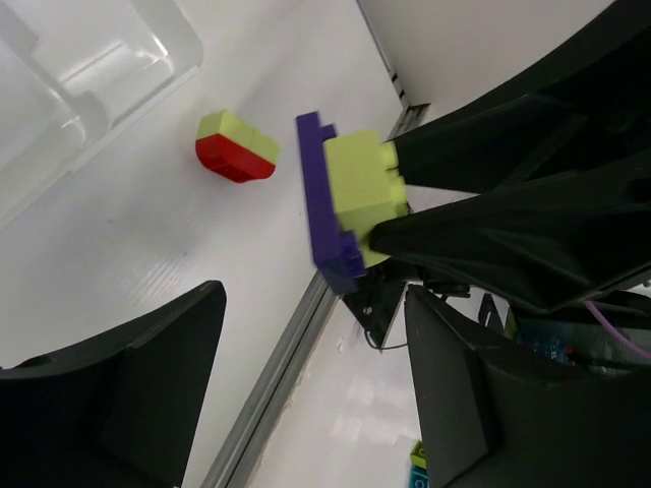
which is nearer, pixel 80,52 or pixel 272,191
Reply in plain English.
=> Pretty sure it's pixel 80,52.
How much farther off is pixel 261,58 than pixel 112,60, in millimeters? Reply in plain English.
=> Looks like 110mm.
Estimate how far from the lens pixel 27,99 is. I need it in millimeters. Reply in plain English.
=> Somewhere near 236mm.
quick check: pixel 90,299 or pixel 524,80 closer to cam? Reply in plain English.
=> Pixel 524,80 is nearer.
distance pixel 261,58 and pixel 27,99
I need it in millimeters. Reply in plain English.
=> Estimated: 211mm.
